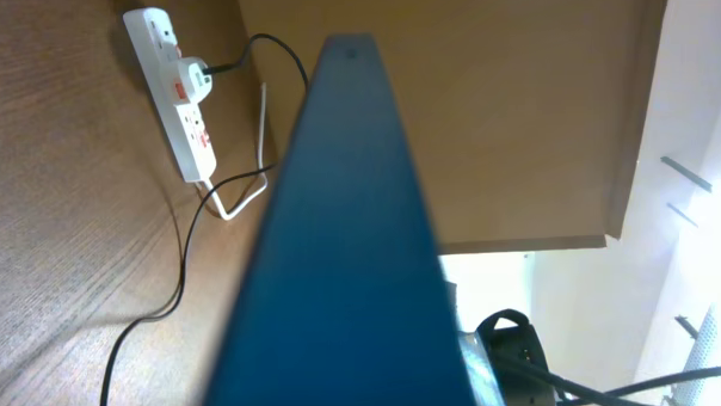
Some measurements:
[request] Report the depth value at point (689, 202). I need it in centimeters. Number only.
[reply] 273.4
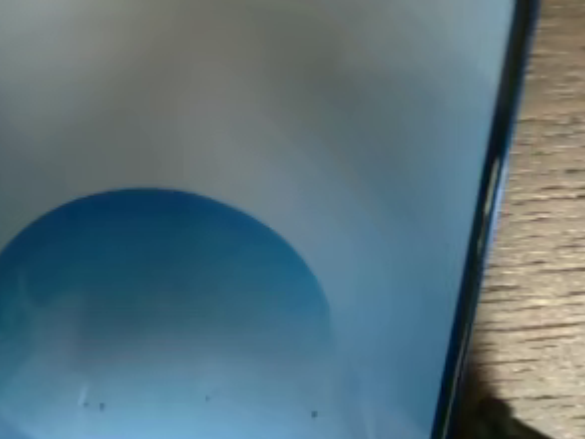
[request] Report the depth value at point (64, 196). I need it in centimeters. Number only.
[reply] 6.6
